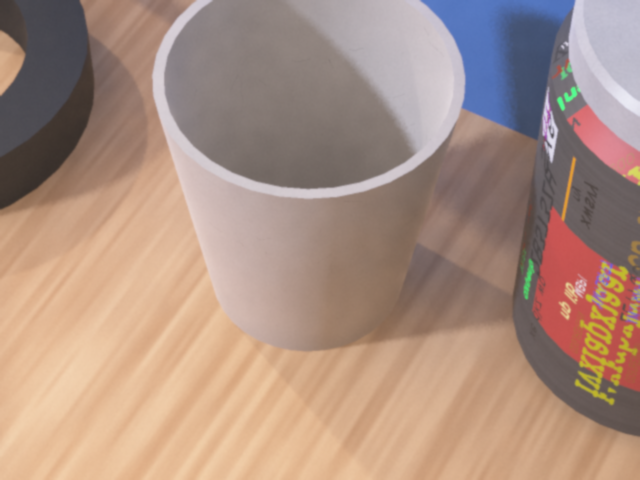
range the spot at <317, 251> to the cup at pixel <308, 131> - 7.5 centimeters
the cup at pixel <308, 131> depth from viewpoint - 55.0 centimeters
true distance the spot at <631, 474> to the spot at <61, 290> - 17.9 centimeters
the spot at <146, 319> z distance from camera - 54.5 centimeters
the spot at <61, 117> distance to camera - 56.7 centimeters
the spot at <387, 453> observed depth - 51.8 centimeters
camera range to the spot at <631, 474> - 51.4 centimeters
